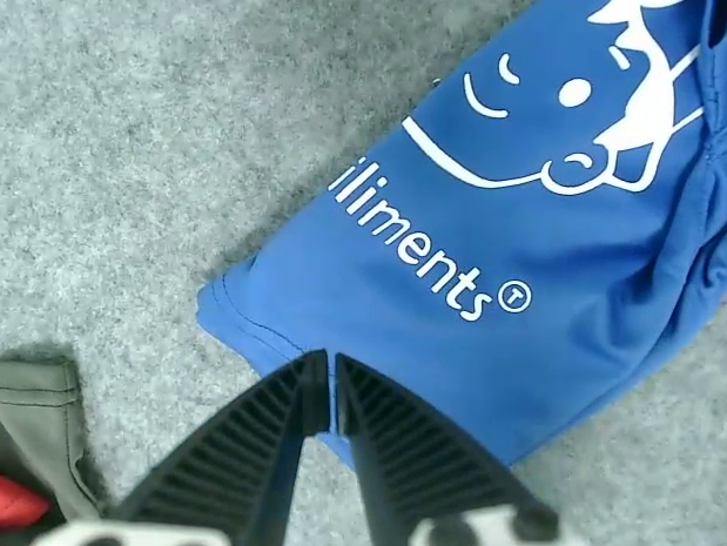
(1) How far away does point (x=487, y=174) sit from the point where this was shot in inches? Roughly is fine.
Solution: 8
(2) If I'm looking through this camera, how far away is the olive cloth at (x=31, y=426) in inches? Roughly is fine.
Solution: 9
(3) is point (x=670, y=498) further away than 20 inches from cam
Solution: no
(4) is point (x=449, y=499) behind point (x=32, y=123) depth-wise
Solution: no
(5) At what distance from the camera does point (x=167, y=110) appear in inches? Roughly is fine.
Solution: 8
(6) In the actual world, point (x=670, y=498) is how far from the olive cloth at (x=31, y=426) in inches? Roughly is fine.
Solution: 11
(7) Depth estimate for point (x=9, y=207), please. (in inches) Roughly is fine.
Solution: 9
